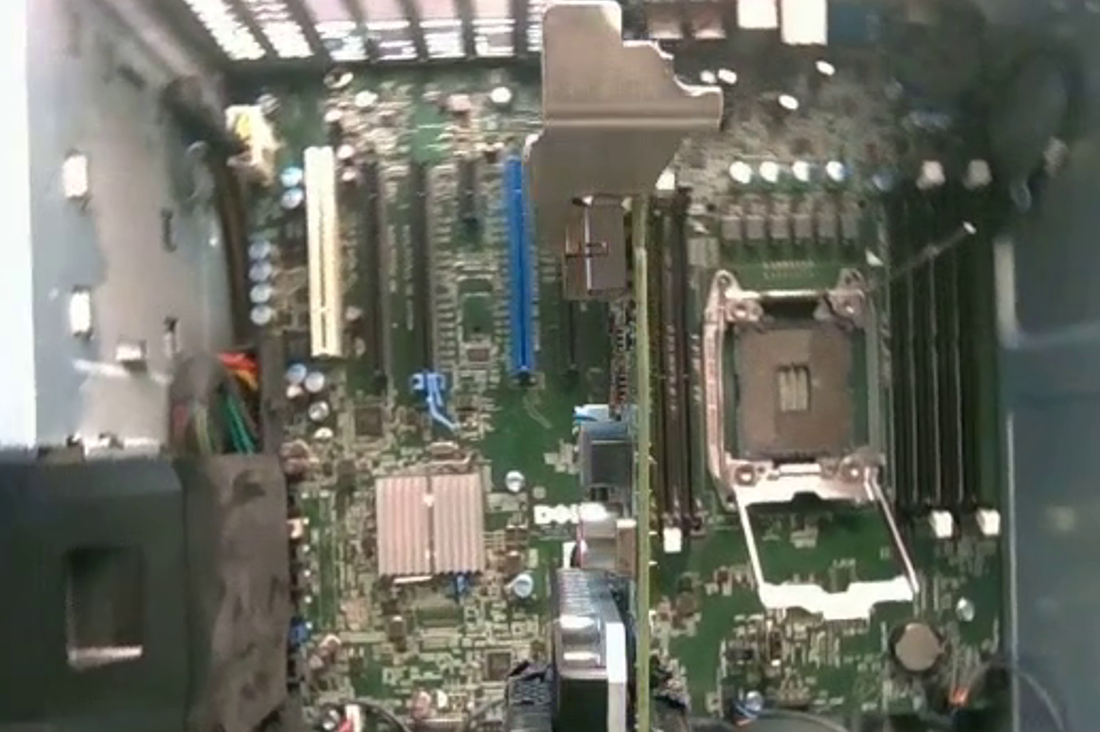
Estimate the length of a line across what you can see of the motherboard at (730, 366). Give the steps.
Physical size ≈ 30.5 cm
Endpoints: (286, 397), (993, 348)
Size in the image = √((993 - 286)² + (397 - 348)²) = 709 px
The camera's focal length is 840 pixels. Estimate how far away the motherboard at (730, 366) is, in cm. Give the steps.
Depth = focal length × physical size / size in the image = 840 × 30.5 / 709 = 36.1 cm
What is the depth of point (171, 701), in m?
0.24
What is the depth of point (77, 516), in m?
0.22
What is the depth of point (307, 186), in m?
0.35
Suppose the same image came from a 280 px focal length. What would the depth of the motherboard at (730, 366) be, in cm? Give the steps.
Depth = focal length × physical size / size in the image = 280 × 30.5 / 709 = 12.0 cm
